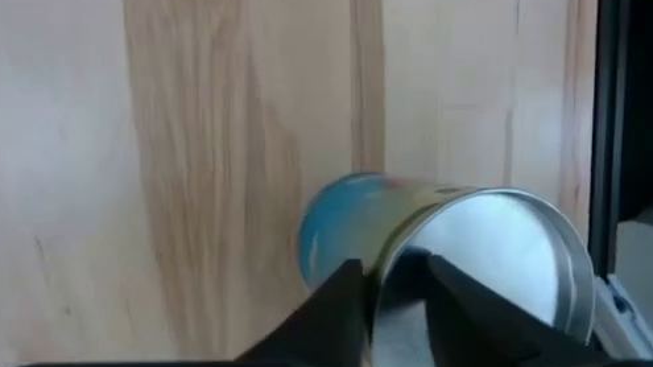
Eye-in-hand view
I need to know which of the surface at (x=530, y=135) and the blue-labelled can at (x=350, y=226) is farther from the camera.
surface at (x=530, y=135)
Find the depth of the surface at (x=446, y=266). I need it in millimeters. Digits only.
97
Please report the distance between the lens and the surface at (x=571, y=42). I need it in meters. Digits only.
0.211
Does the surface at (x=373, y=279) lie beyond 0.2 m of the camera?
no
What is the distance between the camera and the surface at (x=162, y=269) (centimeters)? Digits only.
17.5
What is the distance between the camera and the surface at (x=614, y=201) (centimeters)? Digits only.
22.3
